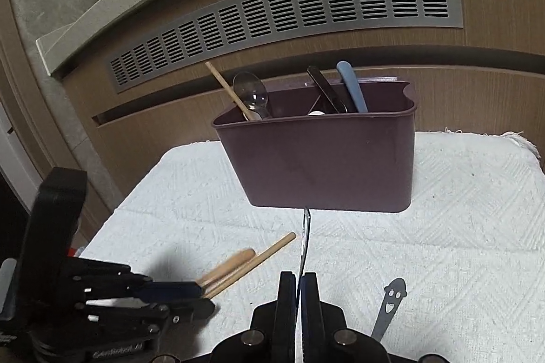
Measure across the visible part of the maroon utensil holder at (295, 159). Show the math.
Actual size ~ 12.7 cm
Edge pixels: (310, 208), (315, 87)
Size in the image = sqrt((315 - 310)**2 + (208 - 87)**2) = 121 px
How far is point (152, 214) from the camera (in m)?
0.360
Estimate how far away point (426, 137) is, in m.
0.342
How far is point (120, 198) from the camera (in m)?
0.688
